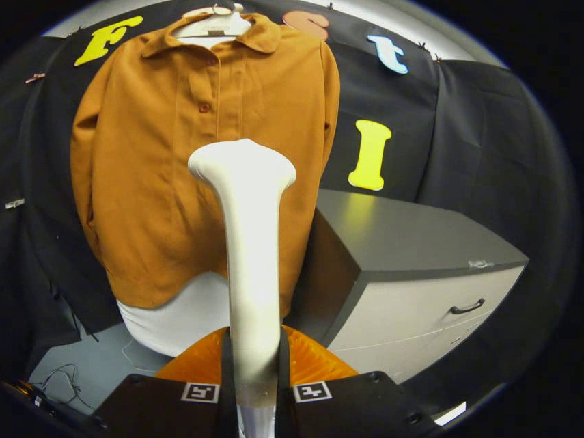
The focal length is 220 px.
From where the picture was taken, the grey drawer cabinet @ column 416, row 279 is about 21.1 centimeters away.
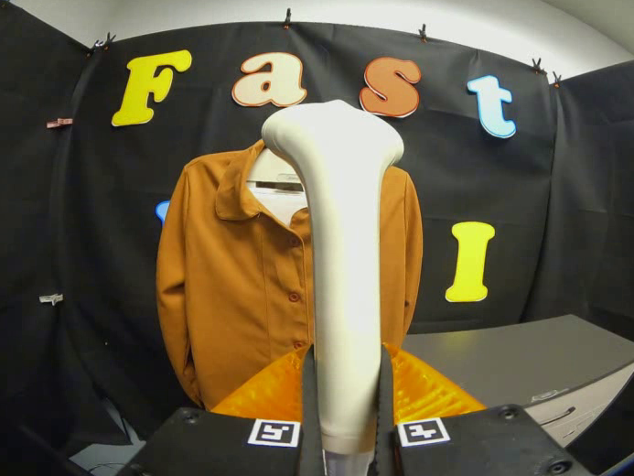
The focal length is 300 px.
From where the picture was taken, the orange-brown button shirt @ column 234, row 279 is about 45.7 centimeters away.
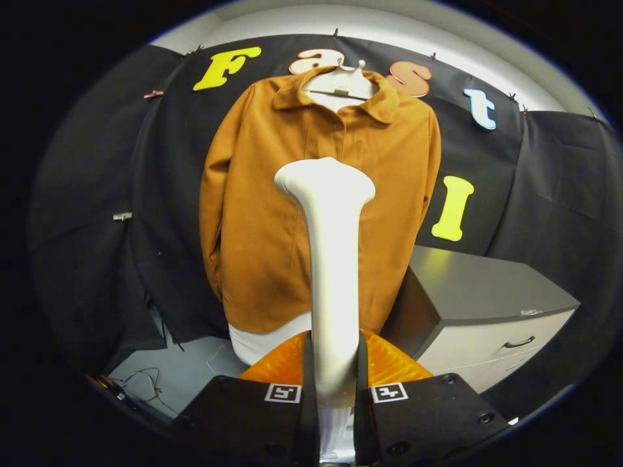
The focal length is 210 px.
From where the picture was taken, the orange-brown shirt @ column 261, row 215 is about 36.8 centimeters away.
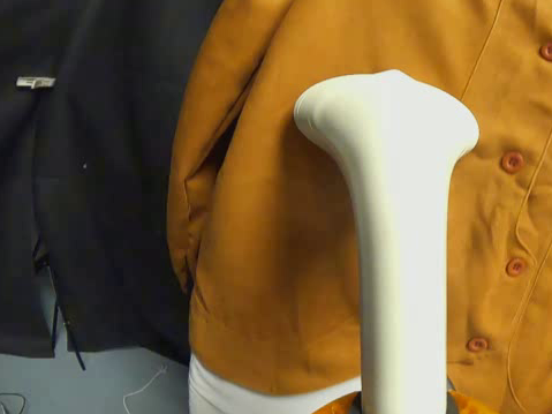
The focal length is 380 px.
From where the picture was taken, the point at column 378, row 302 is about 11.6 centimeters away.
